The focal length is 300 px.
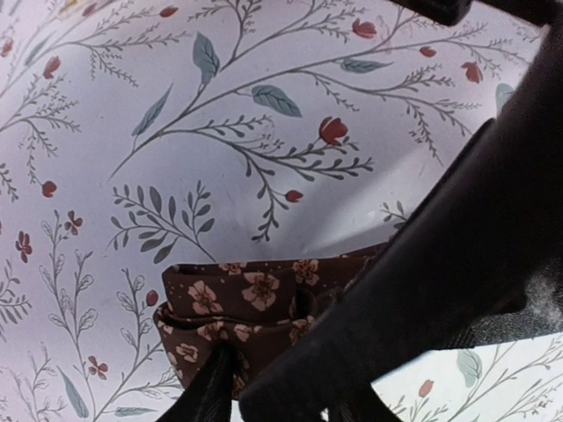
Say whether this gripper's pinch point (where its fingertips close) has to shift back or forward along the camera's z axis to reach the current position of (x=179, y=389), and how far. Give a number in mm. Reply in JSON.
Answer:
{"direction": "forward", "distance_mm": 23}

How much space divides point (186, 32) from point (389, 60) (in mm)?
95

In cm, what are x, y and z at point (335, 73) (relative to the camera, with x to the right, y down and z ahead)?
(2.4, -5.6, 11.7)

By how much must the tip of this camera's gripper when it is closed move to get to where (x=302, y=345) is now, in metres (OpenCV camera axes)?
(0.003, -0.034, -0.058)

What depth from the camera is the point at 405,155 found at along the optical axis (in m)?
0.114

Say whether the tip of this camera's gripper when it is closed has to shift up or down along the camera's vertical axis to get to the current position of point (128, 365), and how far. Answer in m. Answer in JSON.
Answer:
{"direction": "down", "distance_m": 0.025}

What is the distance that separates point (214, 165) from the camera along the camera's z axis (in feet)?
0.391

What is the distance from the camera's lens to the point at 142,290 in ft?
0.393

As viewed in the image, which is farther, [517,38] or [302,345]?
[517,38]

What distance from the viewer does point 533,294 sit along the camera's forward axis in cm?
6.1

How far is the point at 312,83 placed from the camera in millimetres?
117

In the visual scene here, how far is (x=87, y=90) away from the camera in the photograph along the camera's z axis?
0.126 m

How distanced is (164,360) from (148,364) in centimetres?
1.0

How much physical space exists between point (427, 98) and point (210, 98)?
9.4 centimetres

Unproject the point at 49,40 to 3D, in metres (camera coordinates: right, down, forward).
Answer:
(-0.145, -0.105, 0.131)

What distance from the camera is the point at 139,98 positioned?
0.123 m

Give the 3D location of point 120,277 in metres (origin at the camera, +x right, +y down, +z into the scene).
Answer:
(-0.072, 0.032, 0.121)

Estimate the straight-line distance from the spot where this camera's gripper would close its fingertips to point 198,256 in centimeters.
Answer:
5.2

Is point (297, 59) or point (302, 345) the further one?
point (297, 59)

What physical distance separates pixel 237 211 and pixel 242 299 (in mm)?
40

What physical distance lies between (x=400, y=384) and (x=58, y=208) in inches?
7.27

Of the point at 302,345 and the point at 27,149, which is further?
the point at 27,149

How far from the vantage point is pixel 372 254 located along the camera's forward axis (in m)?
0.112

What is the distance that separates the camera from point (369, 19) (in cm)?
11.7

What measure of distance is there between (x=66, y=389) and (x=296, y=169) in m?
0.179
